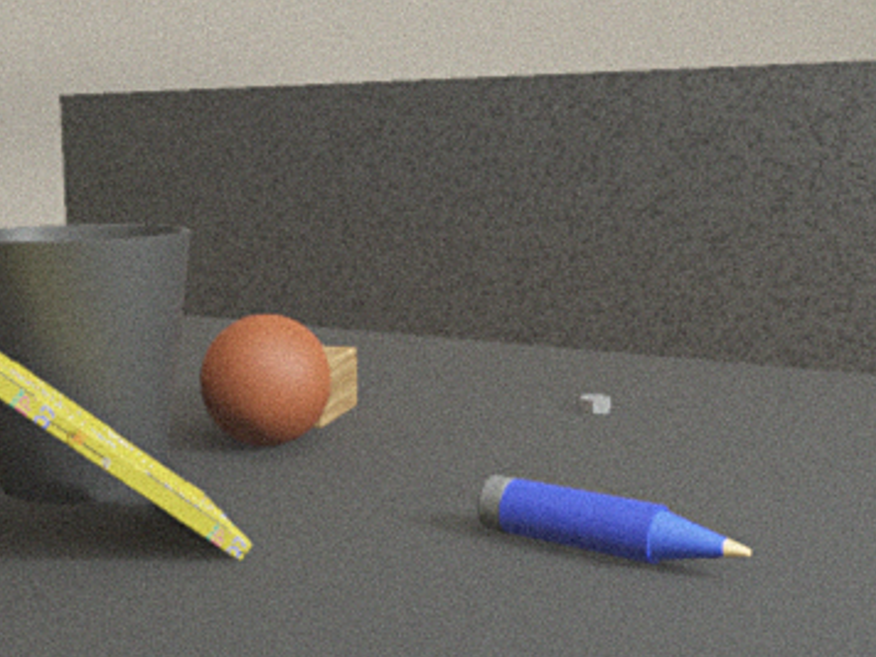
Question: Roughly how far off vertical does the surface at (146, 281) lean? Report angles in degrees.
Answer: 8

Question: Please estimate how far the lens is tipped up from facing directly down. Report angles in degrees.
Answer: 81

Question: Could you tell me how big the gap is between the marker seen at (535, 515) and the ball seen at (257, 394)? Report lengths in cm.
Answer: 11.0

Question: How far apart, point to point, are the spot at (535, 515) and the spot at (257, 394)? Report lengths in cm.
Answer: 14.3

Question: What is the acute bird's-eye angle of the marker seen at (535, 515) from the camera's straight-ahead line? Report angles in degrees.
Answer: 58

